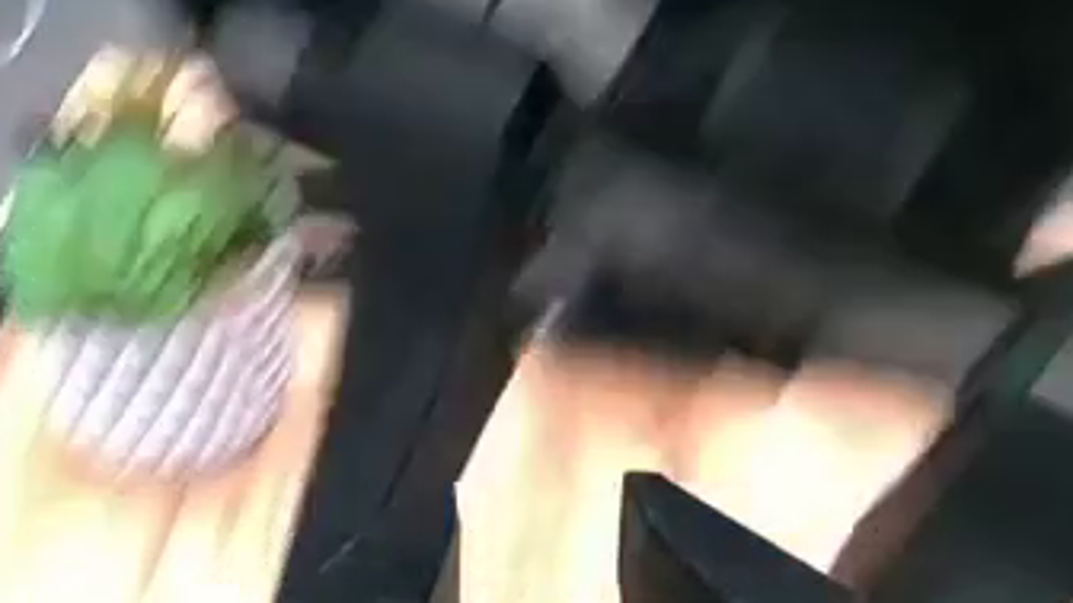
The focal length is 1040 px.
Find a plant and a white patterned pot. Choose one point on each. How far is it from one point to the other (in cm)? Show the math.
Plant: pixel (142, 212), depth ≈ 44.4 cm
White patterned pot: pixel (170, 390), depth ≈ 47.4 cm
Difference across the image ≈ 7.8 cm
Depth difference = 47.4 - 44.4 = 3.0 cm
Straight-line distance = √(difference across the image² + depth difference²) = √(7.8² + 3.0²) = 8.4 cm
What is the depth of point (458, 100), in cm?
11.4
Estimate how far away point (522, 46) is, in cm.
12.1
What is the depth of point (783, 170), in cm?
11.8
